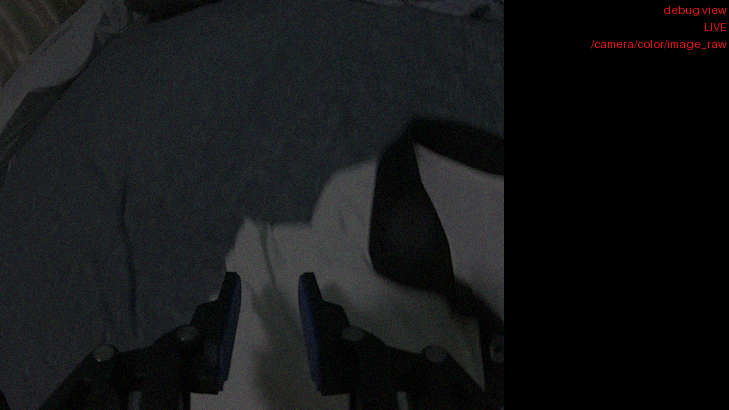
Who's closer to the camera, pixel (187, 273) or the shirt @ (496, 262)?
the shirt @ (496, 262)
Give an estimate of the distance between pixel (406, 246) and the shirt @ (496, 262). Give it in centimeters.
6.0 cm
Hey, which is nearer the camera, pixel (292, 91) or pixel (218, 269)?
pixel (218, 269)
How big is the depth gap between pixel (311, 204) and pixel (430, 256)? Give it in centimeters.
6.0 cm
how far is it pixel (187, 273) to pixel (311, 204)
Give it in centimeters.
10.0 cm
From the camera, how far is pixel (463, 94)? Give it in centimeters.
17.0 cm
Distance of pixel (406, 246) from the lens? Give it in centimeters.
12.7 cm
